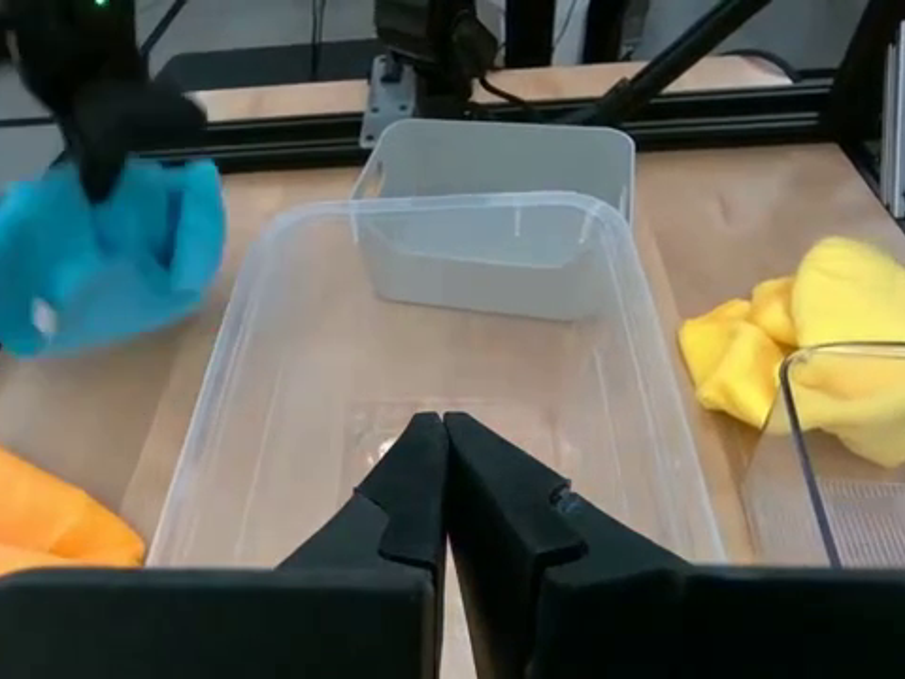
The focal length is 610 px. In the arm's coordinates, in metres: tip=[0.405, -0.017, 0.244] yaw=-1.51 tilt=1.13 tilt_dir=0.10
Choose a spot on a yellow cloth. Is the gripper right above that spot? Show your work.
Yellow cloth: at (877, 402)
Spot straight below the gripper: below the picture
Gap right in the picture: about 0.235 m
Gap up in the picture: about 0.140 m
Picture right, in the arm's axes = (cos(yaw), sin(yaw)) = (cos(-1.51), sin(-1.51)) = (0.061, -0.998)
Picture up, in the arm's axes = (-sin(yaw), cos(yaw)) = (0.998, 0.061)
Move = gap right * picture right + gap up * picture up = 0.235 * (0.061, -0.998) + 0.140 * (0.998, 0.061) = (0.154, -0.226) m
Target = tip + move = (0.405, -0.017) + (0.154, -0.226) = (0.559, -0.243) m
Length of the move = sqrt(0.154^2 + (-0.226)^2) = 0.273 m
Lined up (within 0.02 m)? 0.273 >= 0.02, so no
